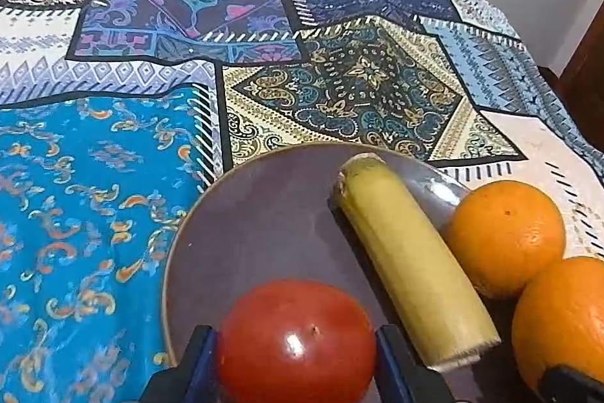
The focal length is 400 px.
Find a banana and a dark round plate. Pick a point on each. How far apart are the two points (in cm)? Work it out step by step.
Banana: pixel (411, 264), depth ≈ 16.6 cm
Dark round plate: pixel (246, 231), depth ≈ 18.6 cm
Offset across the image ≈ 7.4 cm
Depth offset = 18.6 - 16.6 = 2.0 cm
Total distance = √(offset across the image² + depth offset²) = √(7.4² + 2.0²) = 7.7 cm
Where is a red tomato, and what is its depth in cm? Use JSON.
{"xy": [296, 354], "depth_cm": 9.8}
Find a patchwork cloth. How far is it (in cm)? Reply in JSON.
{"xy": [7, 218], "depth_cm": 16.3}
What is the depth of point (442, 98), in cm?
32.3
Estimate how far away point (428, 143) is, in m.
0.279
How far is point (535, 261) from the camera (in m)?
0.162
